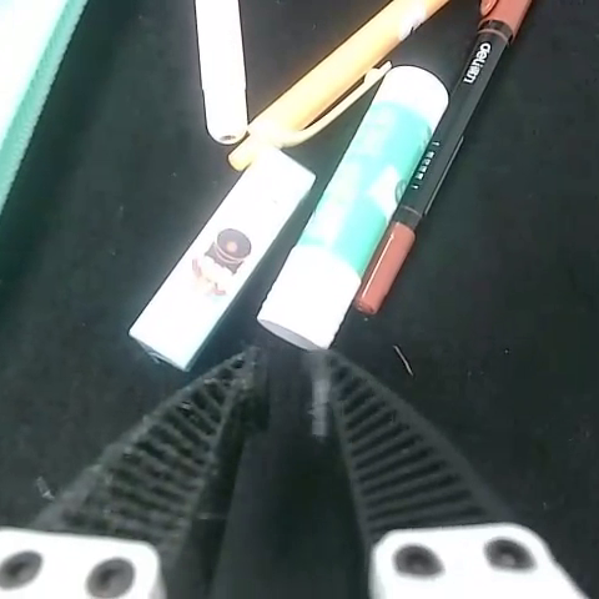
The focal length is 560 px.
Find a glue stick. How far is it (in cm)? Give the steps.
Location: (310, 296)
Opposite edges: (288, 341), (424, 69)
Span in pixels = √((424 − 288)² + (341 − 69)²) = 304 px
Physical span ≈ 8.6 cm
Depth = focal length × physical span / span in pixels = 560 × 8.6 / 304 = 15.8 cm
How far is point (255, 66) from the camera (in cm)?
17.2
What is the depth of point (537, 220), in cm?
17.9
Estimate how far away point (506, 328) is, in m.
0.170
